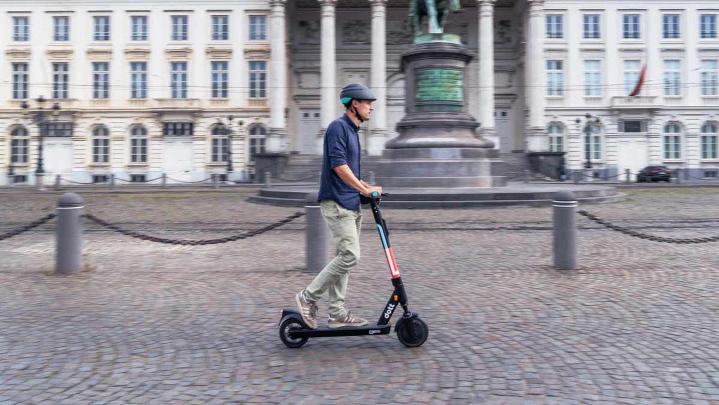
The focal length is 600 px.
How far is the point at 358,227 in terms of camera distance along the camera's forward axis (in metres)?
4.54

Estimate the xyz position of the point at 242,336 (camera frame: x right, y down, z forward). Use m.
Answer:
(-0.93, 1.07, 4.81)

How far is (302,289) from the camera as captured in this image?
22.0 feet

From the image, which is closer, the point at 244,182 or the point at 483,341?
the point at 483,341

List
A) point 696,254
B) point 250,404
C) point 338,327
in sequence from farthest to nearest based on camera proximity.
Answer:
point 696,254 > point 338,327 > point 250,404

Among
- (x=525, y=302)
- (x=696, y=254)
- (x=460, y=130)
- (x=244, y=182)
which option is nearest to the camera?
(x=525, y=302)

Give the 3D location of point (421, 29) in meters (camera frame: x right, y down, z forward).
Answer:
(2.07, -5.79, 20.16)

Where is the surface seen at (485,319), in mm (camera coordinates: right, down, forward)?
(1102, 1021, 5270)

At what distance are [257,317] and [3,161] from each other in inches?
2060

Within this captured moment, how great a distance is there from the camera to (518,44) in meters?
51.5

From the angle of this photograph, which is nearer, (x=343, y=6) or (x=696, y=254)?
(x=696, y=254)

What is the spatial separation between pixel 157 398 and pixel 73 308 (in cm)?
280

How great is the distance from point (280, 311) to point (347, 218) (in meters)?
1.64

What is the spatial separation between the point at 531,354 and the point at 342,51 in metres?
50.1

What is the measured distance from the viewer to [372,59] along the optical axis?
4622cm

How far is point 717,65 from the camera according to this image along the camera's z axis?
49906mm

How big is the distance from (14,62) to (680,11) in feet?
181

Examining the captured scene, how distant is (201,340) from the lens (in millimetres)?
4711

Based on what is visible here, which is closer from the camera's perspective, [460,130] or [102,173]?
[460,130]

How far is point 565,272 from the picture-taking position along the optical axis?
741 cm

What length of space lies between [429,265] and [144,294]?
142 inches

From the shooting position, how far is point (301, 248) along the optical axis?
980 cm

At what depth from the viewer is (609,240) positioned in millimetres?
10242
